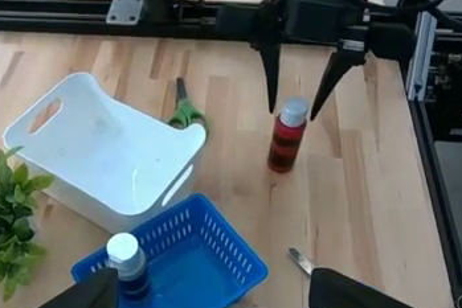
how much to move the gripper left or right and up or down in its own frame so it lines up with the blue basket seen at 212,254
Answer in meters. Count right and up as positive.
0.027, -0.148

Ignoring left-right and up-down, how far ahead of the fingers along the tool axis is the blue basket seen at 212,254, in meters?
0.326

